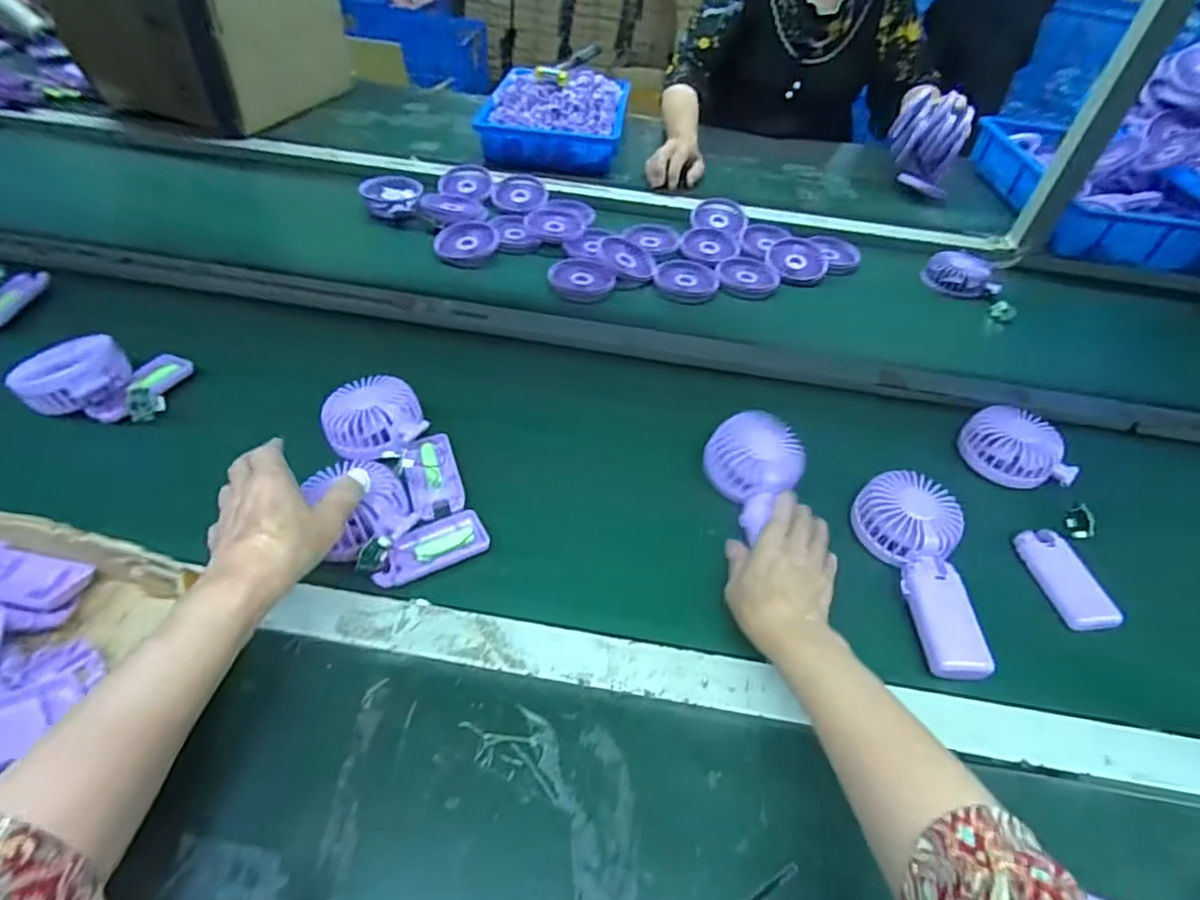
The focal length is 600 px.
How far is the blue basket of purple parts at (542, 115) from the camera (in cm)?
112.5
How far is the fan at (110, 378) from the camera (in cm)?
58.6
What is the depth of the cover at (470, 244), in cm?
86.7
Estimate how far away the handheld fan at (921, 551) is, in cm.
50.2
